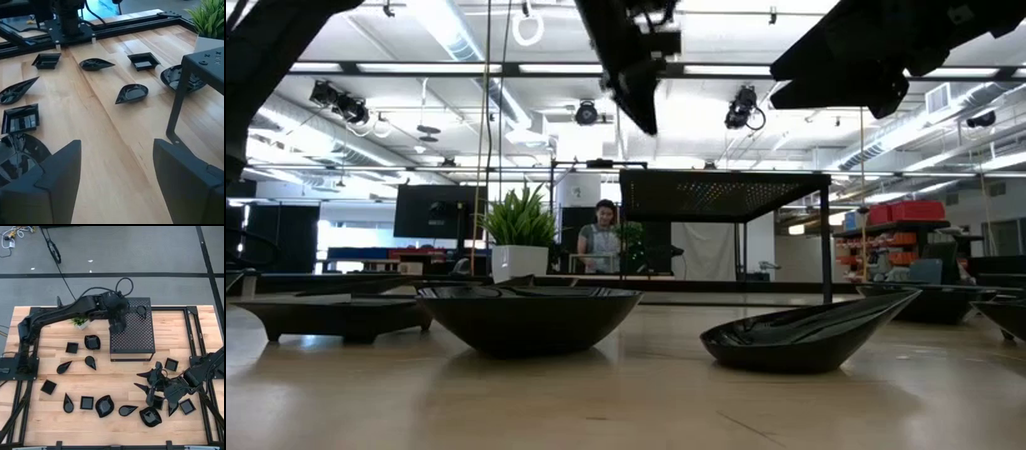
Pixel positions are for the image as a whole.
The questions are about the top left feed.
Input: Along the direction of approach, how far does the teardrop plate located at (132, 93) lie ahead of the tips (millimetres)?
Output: 279 mm
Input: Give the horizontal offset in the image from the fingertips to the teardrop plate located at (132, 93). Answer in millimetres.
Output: right by 51 mm
